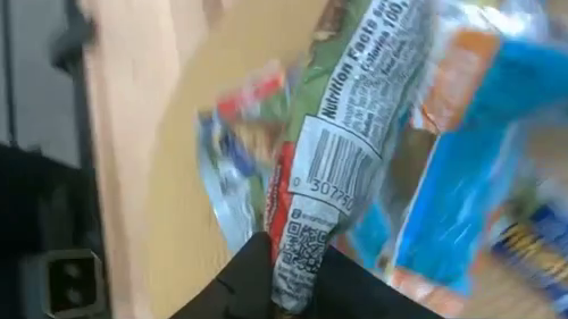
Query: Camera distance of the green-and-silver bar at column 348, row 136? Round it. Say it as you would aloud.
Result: Nine centimetres.
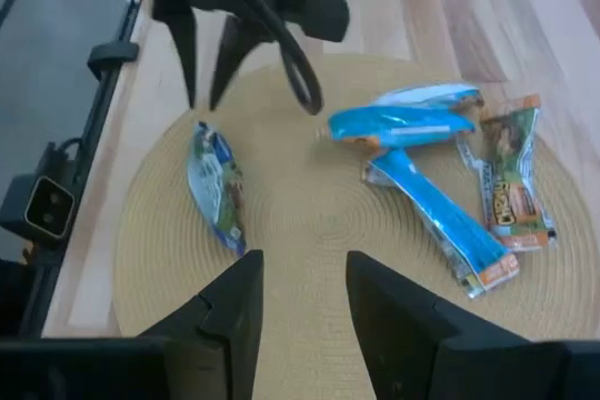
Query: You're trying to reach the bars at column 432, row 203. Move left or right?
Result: Right.
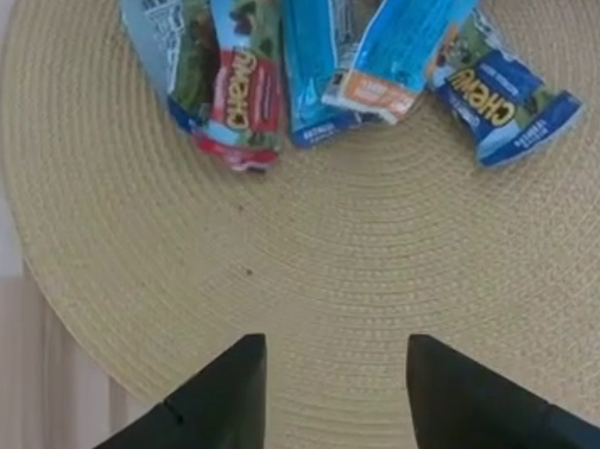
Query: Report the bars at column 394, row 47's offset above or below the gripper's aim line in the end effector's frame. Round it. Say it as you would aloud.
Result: Six centimetres up.
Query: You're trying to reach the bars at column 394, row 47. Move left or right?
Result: Right.
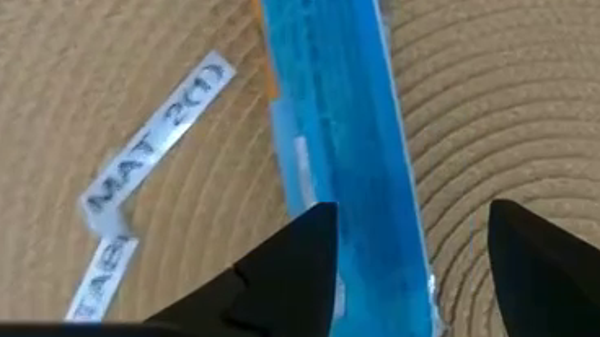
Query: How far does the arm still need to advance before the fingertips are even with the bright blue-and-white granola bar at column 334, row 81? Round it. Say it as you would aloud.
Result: Three centimetres.
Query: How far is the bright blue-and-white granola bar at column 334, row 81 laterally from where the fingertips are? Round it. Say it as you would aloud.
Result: Two centimetres left.
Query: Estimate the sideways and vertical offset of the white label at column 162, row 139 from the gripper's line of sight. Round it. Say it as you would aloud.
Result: Seven centimetres left / one centimetre up.
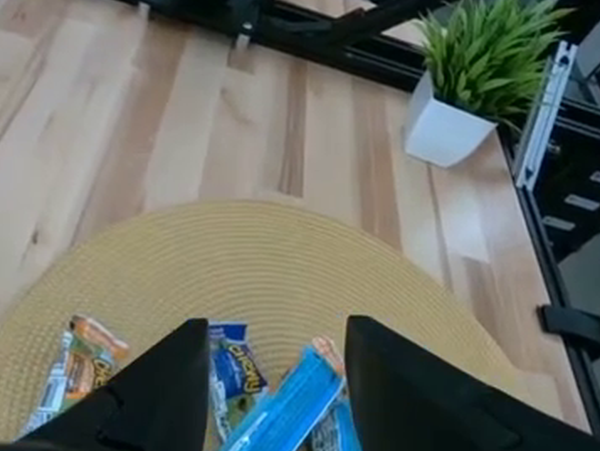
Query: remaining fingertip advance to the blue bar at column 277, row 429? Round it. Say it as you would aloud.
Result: Fourteen centimetres.
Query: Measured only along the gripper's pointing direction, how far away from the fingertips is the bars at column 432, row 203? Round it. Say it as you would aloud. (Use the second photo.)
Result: Fifteen centimetres.
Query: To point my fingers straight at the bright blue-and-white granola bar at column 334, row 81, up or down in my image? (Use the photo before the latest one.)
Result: Up.
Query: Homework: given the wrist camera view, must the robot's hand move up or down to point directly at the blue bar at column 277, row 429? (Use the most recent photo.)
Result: Down.
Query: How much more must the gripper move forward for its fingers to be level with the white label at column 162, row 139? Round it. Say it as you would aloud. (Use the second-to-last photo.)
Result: Four centimetres.
